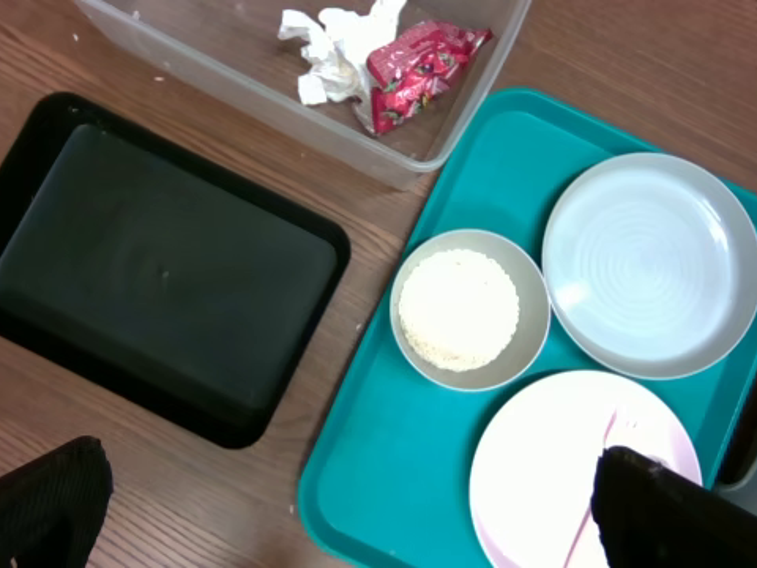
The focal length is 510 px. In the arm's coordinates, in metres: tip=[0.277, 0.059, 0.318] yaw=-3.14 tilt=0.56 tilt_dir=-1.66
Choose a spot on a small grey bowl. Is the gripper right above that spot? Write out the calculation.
Small grey bowl: at (472, 239)
Spot straight below the gripper: (326, 366)
Gap right in the image ≈ 0.110 m
Gap up in the image ≈ 0.100 m
Image right, in the arm's axes = (cos(yaw), sin(yaw)) = (cos(-3.14), sin(-3.14)) = (-1.000, -0.002)
Image up, in the arm's axes = (-sin(yaw), cos(yaw)) = (0.002, -1.000)
Move = gap right × image right + gap up × image up = 0.110 × (-1.000, -0.002) + 0.100 × (0.002, -1.000) = (-0.110, -0.100) m
Target = tip + move = (0.277, 0.059) + (-0.110, -0.100) = (0.167, -0.041) m
Length of the move = √((-0.110)² + (-0.100)²) = 0.149 m
Lined up (within 0.02 m)? 0.149 ≥ 0.02, so no
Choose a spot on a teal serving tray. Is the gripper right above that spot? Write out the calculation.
Teal serving tray: at (385, 511)
Spot straight below the gripper: (326, 366)
Gap right in the image ≈ 0.049 m
Gap up in the image ≈ -0.115 m
Image right, in the arm's axes = (cos(yaw), sin(yaw)) = (cos(-3.14), sin(-3.14)) = (-1.000, -0.002)
Image up, in the arm's axes = (-sin(yaw), cos(yaw)) = (0.002, -1.000)
Move = gap right × image right + gap up × image up = 0.049 × (-1.000, -0.002) + (-0.115) × (0.002, -1.000) = (-0.049, 0.115) m
Target = tip + move = (0.277, 0.059) + (-0.049, 0.115) = (0.228, 0.174) m
Length of the move = √((-0.049)² + 0.115²) = 0.125 m
Lined up (within 0.02 m)? 0.125 ≥ 0.02, so no
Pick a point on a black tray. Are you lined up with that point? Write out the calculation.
Black tray: at (136, 262)
Spot straight below the gripper: (326, 366)
Gap right in the image ≈ -0.157 m
Gap up in the image ≈ 0.082 m
Image right, in the arm's axes = (cos(yaw), sin(yaw)) = (cos(-3.14), sin(-3.14)) = (-1.000, -0.002)
Image up, in the arm's axes = (-sin(yaw), cos(yaw)) = (0.002, -1.000)
Move = gap right × image right + gap up × image up = -0.157 × (-1.000, -0.002) + 0.082 × (0.002, -1.000) = (0.157, -0.082) m
Target = tip + move = (0.277, 0.059) + (0.157, -0.082) = (0.434, -0.023) m
Length of the move = √(0.157² + (-0.082)²) = 0.177 m
Lined up (within 0.02 m)? 0.177 ≥ 0.02, so no
